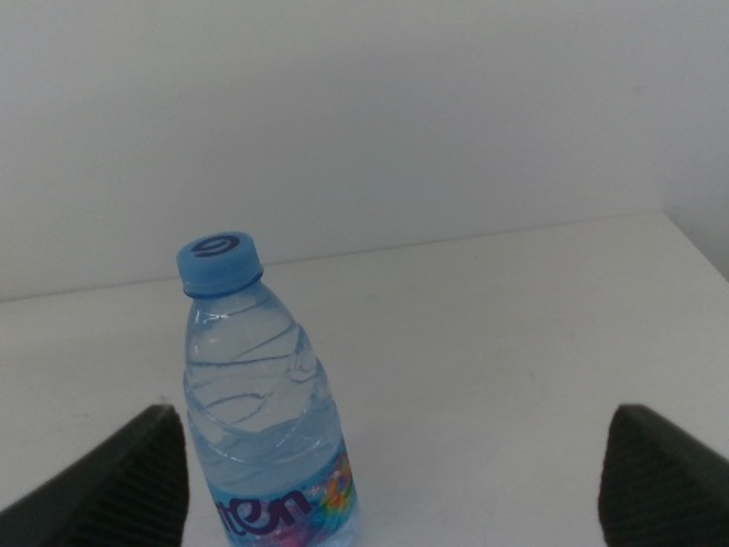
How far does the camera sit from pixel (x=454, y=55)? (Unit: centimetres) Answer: 59.0 cm
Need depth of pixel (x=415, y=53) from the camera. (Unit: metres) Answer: 0.590 m
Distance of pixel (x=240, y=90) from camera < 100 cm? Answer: Yep
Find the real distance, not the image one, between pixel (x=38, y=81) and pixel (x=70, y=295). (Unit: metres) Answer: 0.207 m
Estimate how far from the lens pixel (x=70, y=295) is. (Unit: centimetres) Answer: 68.5 cm
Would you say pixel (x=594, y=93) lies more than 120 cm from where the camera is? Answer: Nope
